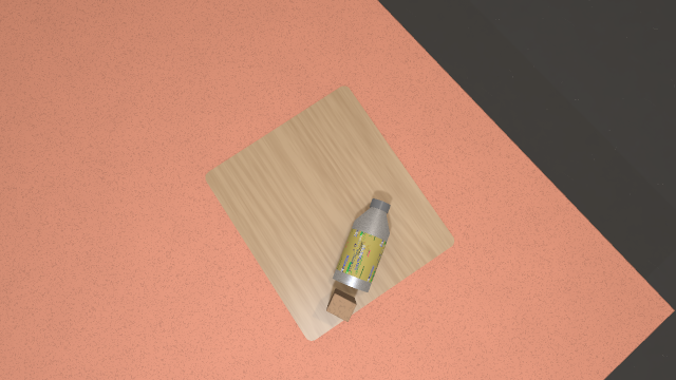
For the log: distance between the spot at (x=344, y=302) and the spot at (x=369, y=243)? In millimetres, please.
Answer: 100
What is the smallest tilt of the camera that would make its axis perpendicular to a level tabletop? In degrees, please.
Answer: 8
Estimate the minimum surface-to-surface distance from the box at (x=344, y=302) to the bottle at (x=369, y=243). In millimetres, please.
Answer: 13
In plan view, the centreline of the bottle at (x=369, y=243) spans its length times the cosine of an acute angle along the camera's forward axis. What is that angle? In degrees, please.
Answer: 25
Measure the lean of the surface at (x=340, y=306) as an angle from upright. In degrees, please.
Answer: 90
